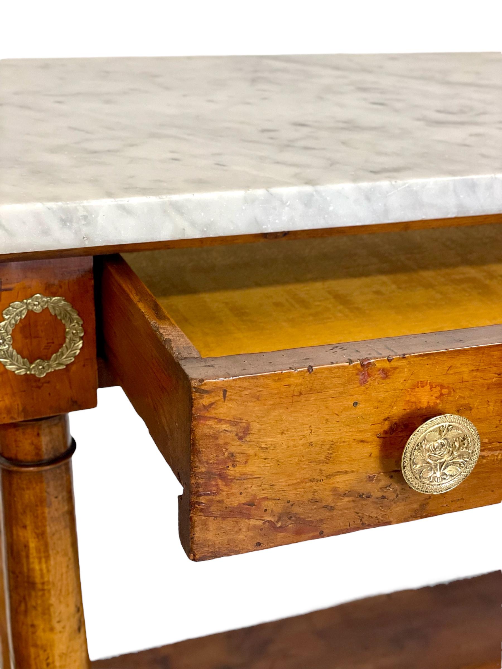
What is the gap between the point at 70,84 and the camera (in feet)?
3.09

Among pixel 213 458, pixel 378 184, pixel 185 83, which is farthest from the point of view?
pixel 185 83

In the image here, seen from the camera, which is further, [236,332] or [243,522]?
[236,332]

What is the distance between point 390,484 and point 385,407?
65mm

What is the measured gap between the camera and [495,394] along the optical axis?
24.8 inches

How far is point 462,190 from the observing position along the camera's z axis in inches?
27.3

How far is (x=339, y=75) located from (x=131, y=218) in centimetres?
53

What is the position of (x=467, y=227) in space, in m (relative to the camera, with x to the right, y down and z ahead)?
(0.27, -0.13, 1.10)

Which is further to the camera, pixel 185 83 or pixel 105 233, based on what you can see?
pixel 185 83

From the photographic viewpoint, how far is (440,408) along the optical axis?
2.03 feet

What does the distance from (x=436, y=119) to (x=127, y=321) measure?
39 cm

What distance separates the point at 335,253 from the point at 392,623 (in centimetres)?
67

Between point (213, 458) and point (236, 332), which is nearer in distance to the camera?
point (213, 458)

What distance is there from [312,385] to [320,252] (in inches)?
16.9

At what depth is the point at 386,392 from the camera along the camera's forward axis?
0.59m

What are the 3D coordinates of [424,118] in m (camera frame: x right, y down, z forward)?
(0.17, -0.21, 0.86)

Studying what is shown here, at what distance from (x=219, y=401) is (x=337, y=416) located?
0.09 metres

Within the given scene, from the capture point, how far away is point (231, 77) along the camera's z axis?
3.35ft

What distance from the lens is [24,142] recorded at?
72 centimetres

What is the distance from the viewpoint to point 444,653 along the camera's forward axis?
4.24ft

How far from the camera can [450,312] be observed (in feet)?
2.72

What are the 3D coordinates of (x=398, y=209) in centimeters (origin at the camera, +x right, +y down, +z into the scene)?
(11, -10, 68)

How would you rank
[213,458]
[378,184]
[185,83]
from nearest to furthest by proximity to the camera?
[213,458] < [378,184] < [185,83]
